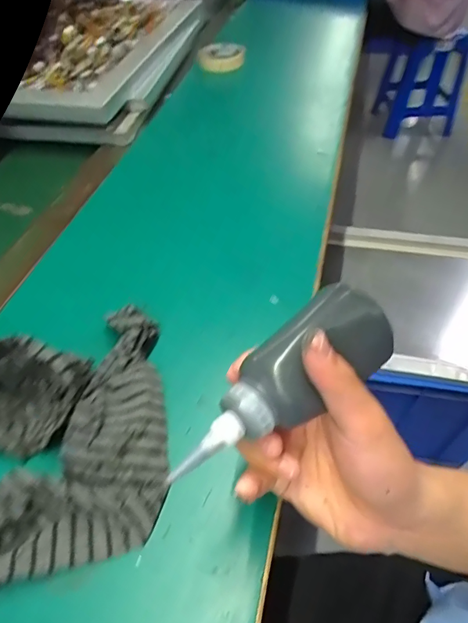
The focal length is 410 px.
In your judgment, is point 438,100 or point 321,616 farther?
point 438,100

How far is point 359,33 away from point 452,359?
3.012 feet

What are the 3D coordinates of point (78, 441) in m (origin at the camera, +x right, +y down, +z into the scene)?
(-0.107, 0.089, 0.283)

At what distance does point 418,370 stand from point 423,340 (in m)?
0.186

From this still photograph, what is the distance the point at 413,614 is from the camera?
362mm

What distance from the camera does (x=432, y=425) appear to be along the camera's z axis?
0.854m

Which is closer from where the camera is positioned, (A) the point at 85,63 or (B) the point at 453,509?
(B) the point at 453,509

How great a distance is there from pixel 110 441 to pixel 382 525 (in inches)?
7.23

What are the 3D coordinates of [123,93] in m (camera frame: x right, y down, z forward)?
(-0.171, -0.338, 0.638)

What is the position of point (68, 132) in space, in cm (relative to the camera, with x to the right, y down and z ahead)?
(-24.6, -26.6, 61.2)

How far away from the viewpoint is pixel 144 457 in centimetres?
29.8

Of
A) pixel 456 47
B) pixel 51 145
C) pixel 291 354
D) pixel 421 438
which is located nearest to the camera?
pixel 291 354

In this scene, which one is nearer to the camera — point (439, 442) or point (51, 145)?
point (51, 145)

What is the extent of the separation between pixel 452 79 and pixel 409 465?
2.534m

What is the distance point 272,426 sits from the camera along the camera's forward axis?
210 millimetres

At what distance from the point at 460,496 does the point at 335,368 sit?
0.134m

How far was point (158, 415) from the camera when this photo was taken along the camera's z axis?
1.040 ft

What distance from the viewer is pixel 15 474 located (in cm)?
26.9

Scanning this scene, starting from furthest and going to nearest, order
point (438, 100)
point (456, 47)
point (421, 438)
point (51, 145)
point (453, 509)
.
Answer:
point (438, 100) > point (456, 47) > point (421, 438) > point (51, 145) > point (453, 509)

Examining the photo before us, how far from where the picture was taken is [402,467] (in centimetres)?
22.4

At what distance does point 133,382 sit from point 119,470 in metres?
0.067

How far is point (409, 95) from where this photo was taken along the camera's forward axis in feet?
6.924

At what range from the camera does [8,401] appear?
34.1cm
